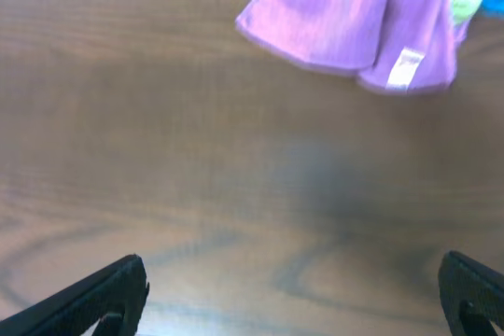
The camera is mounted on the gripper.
The end effector points straight at the cloth located at (381,41) after shifting 3 inches to the right and 2 inches up.
To be level with the cloth located at (381,41), the gripper must still advance 9 inches.
